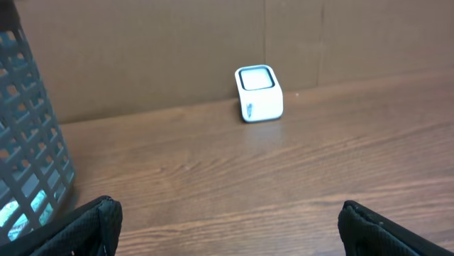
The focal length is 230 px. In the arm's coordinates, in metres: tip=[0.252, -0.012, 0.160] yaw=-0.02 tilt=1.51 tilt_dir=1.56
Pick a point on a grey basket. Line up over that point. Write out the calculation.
Grey basket: at (37, 168)
Going straight down, the gripper lands: below the image
Offset right in the image ≈ -0.225 m
Offset up in the image ≈ 0.137 m
Image right, in the arm's axes = (cos(yaw), sin(yaw)) = (cos(-0.02), sin(-0.02)) = (1.000, -0.020)
Image up, in the arm's axes = (-sin(yaw), cos(yaw)) = (0.020, 1.000)
Move = offset right × image right + offset up × image up = -0.225 × (1.000, -0.020) + 0.137 × (0.020, 1.000) = (-0.222, 0.142) m
Goal = tip + move = (0.252, -0.012) + (-0.222, 0.142) = (0.030, 0.130) m
Length of the move = √((-0.222)² + 0.142²) = 0.264 m
Lined up before the move (within 0.02 m)? 0.264 ≥ 0.02, so no
